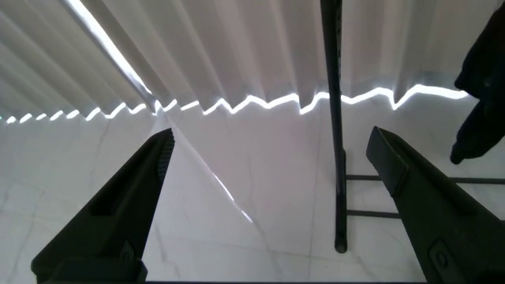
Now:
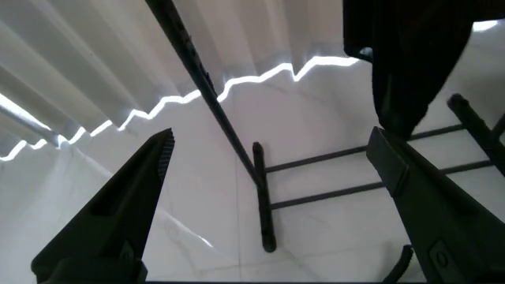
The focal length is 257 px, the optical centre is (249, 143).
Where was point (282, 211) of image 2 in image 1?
[357, 219]
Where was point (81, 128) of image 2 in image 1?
[174, 100]
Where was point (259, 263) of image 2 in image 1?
[328, 259]
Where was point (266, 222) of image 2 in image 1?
[342, 225]
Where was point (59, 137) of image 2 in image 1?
[156, 103]
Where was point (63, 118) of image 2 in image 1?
[163, 88]
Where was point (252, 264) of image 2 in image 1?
[321, 262]
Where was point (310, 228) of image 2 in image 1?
[383, 244]
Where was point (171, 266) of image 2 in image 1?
[246, 242]
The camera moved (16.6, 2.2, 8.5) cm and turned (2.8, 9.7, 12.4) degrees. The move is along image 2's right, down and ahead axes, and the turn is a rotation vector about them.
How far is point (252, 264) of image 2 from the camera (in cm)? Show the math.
In image 1: (321, 262)
Lens distortion: small
Corrected for the turn = (321, 262) rotated by (-2.8, -9.7, -12.4) degrees = (302, 259)
Disparity in x = 302 - 252 = 50 px
Pixels from centre = 302 - 249 = 53 px
Depth = (focal length * move right - pixels from centre * move ahead) / disparity = (257 * 16.6 - 53 * 8.5) / 50 = (4266.2 - 450.5) / 50 = 3815.7 / 50 = 76.3 cm
